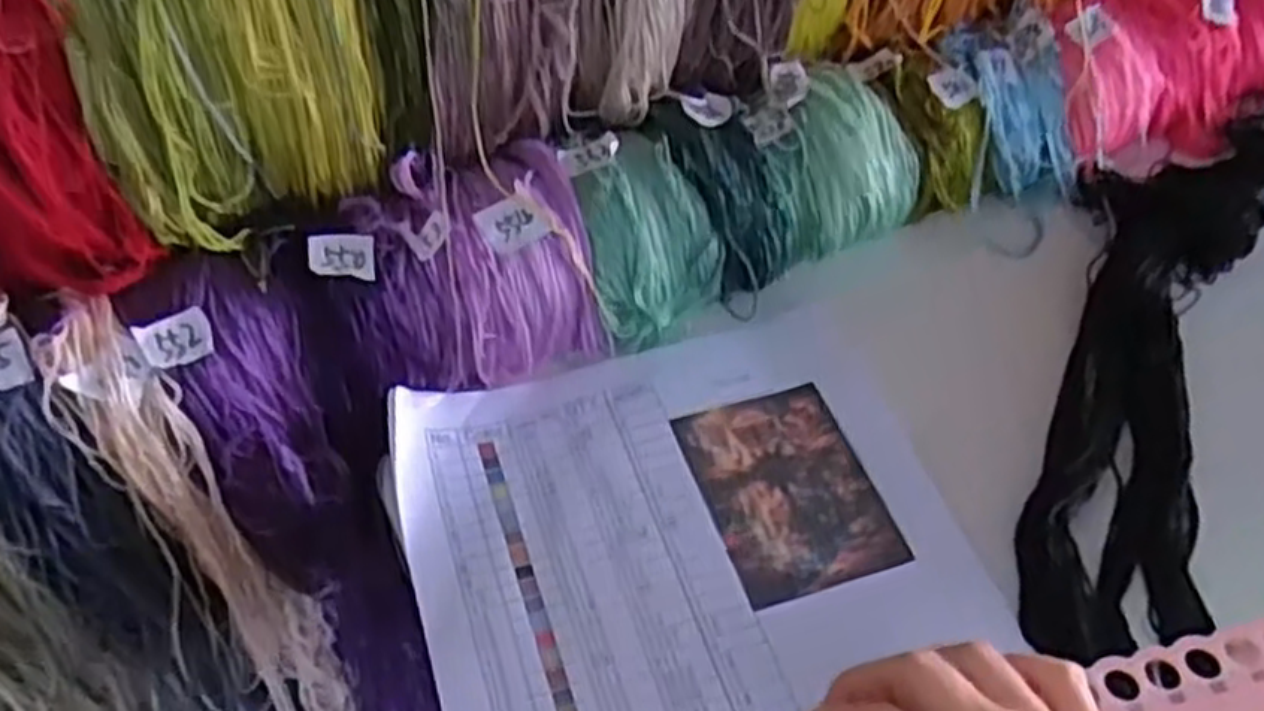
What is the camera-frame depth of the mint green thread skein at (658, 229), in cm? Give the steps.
Opposite edges: (621, 134), (677, 327)
Actual span parallel to the image plane: about 9.0 cm
Apparent span = sqrt((677 - 621)^2 + (327 - 134)^2) = 201 px
Focal length: about 1070 px
Depth = focal length * actual span / apparent span = 1070 * 9.0 / 201 = 47.9 cm
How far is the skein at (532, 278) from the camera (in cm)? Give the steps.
Opposite edges: (498, 151), (547, 374)
Actual span parallel to the image plane: about 10.0 cm
Apparent span = sqrt((547 - 498)^2 + (374 - 151)^2) = 228 px
Depth = focal length * actual span / apparent span = 1070 * 10.0 / 228 = 46.9 cm
